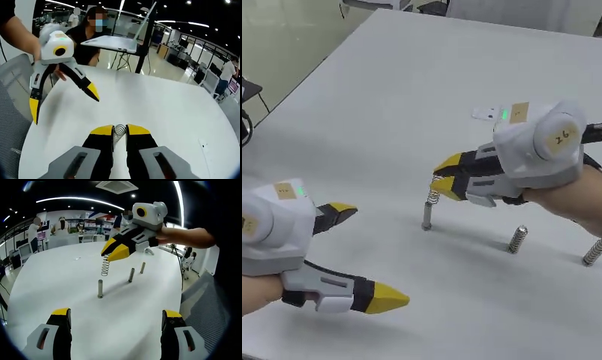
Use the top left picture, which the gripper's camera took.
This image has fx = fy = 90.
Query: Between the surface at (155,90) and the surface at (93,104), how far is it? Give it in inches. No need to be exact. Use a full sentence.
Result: A string stretched from the surface at (93,104) to the surface at (155,90) would measure 12 inches.
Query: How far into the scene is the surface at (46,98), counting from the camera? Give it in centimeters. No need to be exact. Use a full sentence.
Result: The depth of the surface at (46,98) is 25 centimeters.
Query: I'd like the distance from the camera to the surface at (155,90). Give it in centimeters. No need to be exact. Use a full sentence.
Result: Looking through the camera, the surface at (155,90) is about 46 centimeters away.
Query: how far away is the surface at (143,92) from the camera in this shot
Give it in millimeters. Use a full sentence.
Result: From where the picture was taken, the surface at (143,92) is about 423 millimeters away.
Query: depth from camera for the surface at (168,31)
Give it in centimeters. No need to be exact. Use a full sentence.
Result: The surface at (168,31) sits 455 centimeters from the camera.
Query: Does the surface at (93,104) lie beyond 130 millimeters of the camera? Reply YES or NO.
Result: YES.
